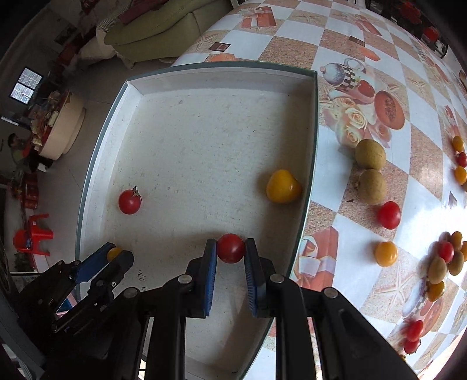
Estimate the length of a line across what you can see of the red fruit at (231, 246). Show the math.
Real size: about 2.1 cm
Edge pixels: (231, 233), (231, 263)
Size in the image = 263 - 233 = 30 px
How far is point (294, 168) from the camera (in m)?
0.131
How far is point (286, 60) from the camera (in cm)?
15.0
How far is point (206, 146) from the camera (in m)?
0.151
